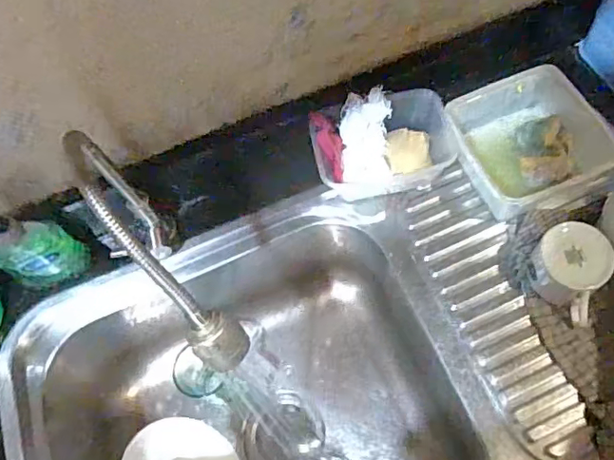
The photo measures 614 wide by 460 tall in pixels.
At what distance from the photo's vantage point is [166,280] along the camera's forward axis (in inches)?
19.87

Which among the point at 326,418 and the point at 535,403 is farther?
the point at 326,418

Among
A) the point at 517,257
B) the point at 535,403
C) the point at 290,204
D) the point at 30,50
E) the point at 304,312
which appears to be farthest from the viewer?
the point at 304,312

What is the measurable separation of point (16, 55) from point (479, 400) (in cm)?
58.9

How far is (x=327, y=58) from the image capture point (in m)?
0.672

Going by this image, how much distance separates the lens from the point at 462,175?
28.61 inches

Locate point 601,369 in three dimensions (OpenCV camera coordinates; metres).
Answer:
(0.331, 0.157, 0.592)

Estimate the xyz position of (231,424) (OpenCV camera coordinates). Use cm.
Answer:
(-10.8, 28.5, 82.5)

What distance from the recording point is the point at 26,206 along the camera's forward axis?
2.149ft

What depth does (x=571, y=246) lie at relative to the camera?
0.594m

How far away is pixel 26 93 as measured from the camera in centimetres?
56.9

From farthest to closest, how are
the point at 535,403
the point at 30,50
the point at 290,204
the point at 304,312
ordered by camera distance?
the point at 304,312
the point at 290,204
the point at 535,403
the point at 30,50

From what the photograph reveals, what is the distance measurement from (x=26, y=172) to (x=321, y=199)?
34.9 centimetres

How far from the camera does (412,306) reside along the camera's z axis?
677 mm

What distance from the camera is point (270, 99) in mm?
690

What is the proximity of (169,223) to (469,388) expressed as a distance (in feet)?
1.413

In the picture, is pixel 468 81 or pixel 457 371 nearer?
pixel 457 371

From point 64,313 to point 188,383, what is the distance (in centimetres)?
19.8

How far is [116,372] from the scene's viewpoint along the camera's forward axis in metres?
0.814

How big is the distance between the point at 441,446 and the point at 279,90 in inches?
20.66

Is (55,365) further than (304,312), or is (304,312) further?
(304,312)

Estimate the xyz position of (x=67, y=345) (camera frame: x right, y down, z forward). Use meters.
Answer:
(-0.312, 0.151, 0.755)

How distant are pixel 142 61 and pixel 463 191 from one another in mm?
425
